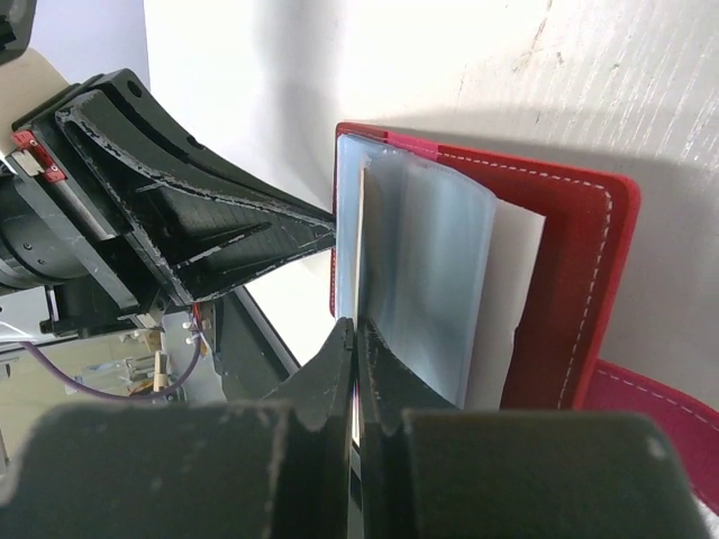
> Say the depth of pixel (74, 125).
Relative to the camera, pixel (74, 125) sits at a depth of 16 cm.
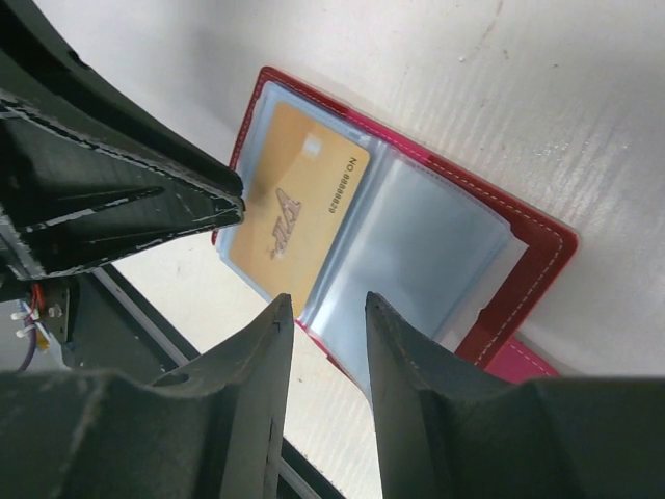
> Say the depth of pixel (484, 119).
Relative to the camera, pixel (484, 119) sits at a depth of 14 cm.
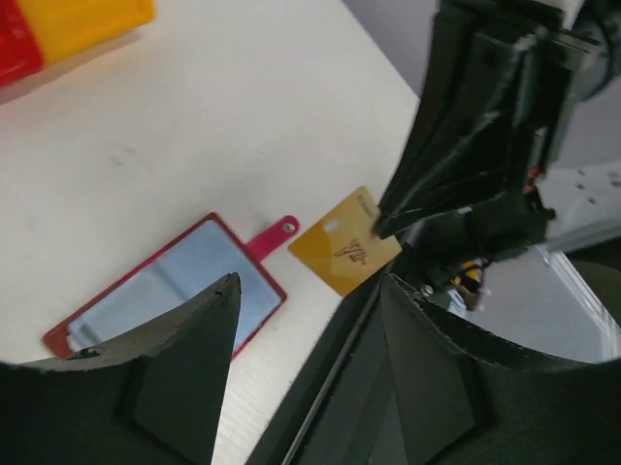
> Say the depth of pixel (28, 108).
Relative to the camera, pixel (28, 108) sits at a depth of 28 cm.
